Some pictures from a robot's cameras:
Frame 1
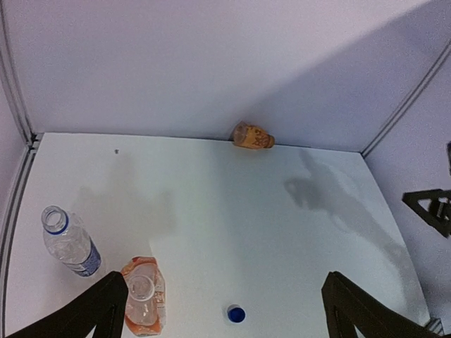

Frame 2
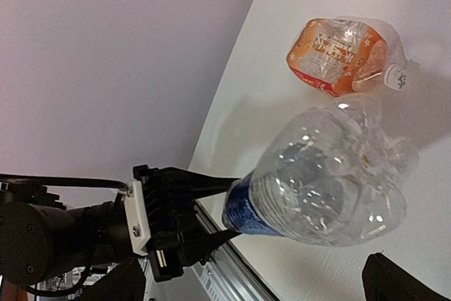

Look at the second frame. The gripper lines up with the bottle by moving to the right.
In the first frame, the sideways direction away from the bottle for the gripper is right.
